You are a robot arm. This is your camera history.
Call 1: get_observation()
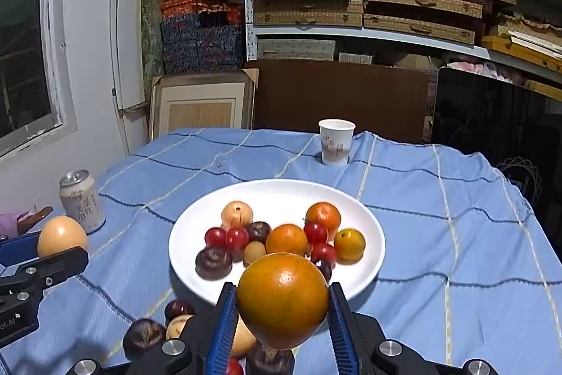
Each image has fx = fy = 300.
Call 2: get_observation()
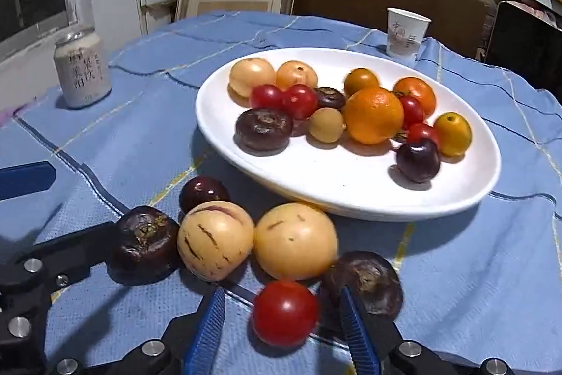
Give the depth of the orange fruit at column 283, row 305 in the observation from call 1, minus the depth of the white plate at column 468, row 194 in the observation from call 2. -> -2.4 inches
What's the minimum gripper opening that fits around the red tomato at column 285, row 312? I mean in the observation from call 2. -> Around 1.1 inches
